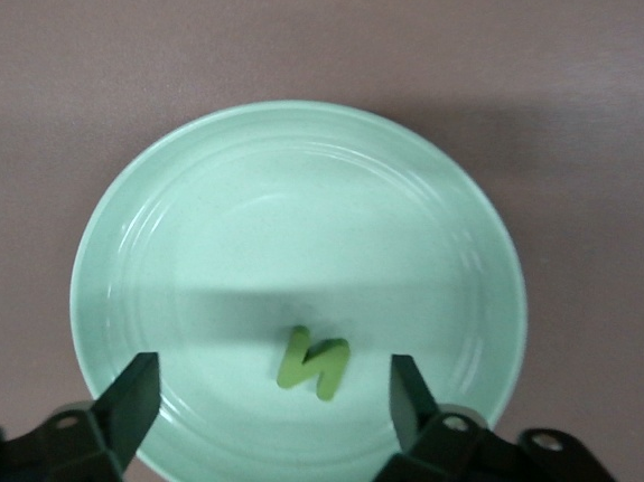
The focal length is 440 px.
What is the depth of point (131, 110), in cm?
19.9
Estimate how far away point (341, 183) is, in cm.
19.5
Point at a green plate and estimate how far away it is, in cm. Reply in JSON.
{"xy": [271, 218], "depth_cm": 20.2}
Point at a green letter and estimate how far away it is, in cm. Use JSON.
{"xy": [326, 359], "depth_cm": 20.7}
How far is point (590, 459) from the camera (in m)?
0.09
